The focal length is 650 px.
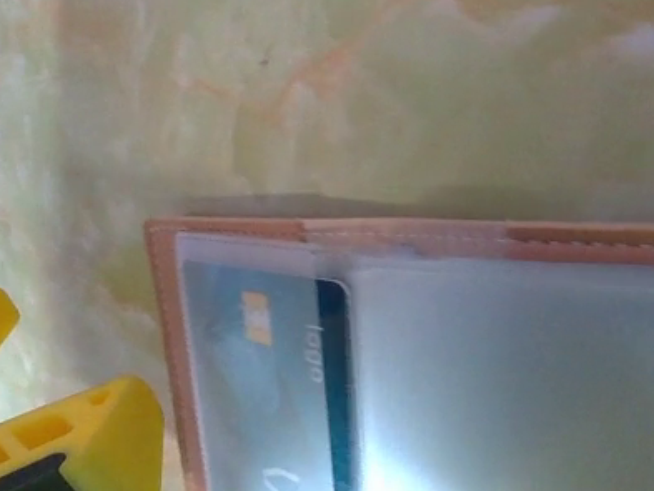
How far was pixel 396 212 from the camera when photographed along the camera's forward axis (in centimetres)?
11.5

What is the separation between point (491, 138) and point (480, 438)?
1.93 inches

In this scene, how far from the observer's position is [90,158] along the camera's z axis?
0.193m

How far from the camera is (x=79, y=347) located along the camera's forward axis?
0.224m

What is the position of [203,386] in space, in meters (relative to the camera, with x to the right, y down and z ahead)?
(-0.031, 0.036, 0.163)

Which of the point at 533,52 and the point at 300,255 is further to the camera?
the point at 300,255

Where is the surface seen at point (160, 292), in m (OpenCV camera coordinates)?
(-0.045, 0.013, 0.174)

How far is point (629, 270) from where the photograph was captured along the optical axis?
0.287ft

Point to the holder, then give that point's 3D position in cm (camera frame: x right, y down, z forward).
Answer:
(531, 242), at (3.1, 0.0, 9.6)

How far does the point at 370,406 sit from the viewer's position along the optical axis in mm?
121

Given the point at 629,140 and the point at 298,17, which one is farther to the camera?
the point at 298,17

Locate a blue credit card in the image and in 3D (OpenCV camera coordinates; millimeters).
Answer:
(247, 390), at (-18, 34, 148)

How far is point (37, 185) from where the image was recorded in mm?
225

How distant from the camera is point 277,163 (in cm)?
13.6

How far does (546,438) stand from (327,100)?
2.79 inches

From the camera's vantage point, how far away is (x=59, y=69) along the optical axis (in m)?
0.198

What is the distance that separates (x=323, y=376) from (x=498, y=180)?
0.053 metres

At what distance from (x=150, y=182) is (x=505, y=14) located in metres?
0.106

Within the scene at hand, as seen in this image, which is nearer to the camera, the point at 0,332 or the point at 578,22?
the point at 578,22
